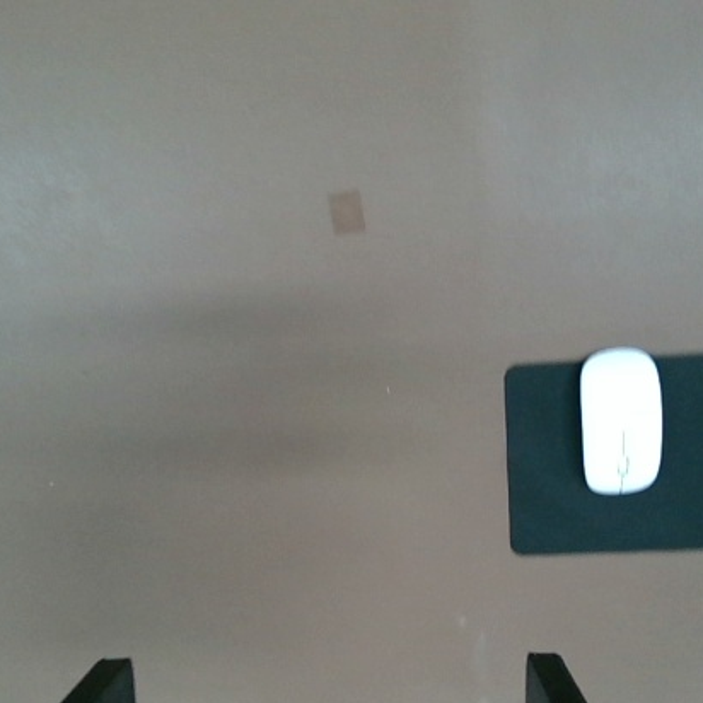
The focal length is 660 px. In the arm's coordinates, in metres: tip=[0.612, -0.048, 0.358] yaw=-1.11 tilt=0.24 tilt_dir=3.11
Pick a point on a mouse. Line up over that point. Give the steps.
Mouse: pixel (618, 379)
Spot straight below the gripper: (414, 358)
Offset right in the image ≈ 0.151 m
Offset up in the image ≈ -0.011 m
Image right, in the arm's axes = (cos(yaw), sin(yaw)) = (cos(-1.11), sin(-1.11)) = (0.445, -0.896)
Image up, in the arm's axes = (-sin(yaw), cos(yaw)) = (0.896, 0.445)
Move = offset right × image right + offset up × image up = 0.151 × (0.445, -0.896) + (-0.011) × (0.896, 0.445) = (0.057, -0.140) m
Goal = tip + move = (0.612, -0.048) + (0.057, -0.140) = (0.669, -0.188) m
Distance to move = √(0.057² + (-0.140)²) = 0.151 m
Lined up already (within 0.02 m)? 0.151 ≥ 0.02, so no
